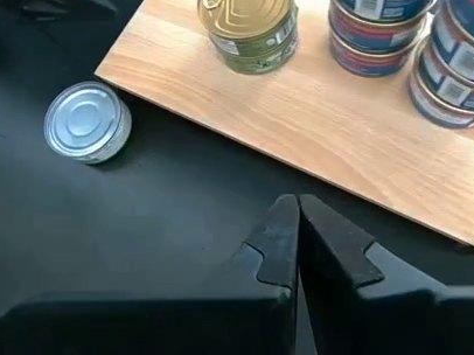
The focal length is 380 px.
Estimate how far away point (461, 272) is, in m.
0.333
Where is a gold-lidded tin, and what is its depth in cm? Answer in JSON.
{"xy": [246, 2], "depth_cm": 31.9}
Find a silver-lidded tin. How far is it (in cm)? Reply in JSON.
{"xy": [88, 116], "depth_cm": 39.4}
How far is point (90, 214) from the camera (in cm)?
39.7
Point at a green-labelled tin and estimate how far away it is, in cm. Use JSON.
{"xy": [264, 63], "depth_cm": 35.4}
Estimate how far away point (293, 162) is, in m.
0.345
